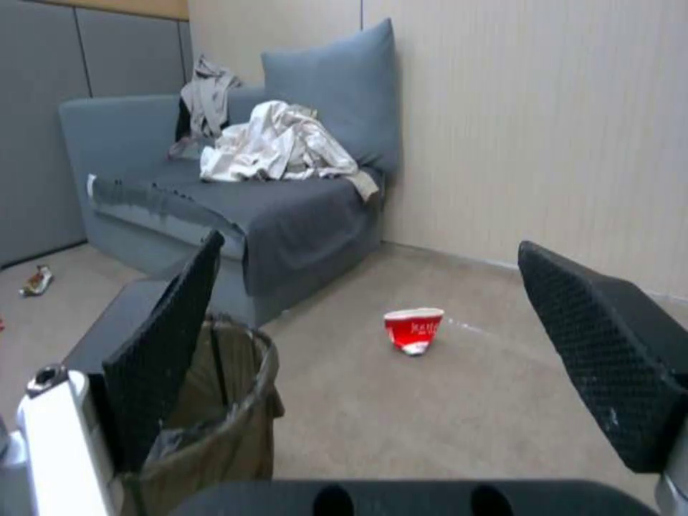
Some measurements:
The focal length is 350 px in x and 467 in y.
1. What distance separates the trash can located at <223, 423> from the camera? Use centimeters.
37 cm.
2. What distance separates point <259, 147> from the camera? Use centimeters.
130 cm.
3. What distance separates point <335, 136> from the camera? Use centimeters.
140 cm.
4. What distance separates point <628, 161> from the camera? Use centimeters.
103 cm.
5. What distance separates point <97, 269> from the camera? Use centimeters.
152 cm.
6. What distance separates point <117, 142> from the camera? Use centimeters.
171 cm.
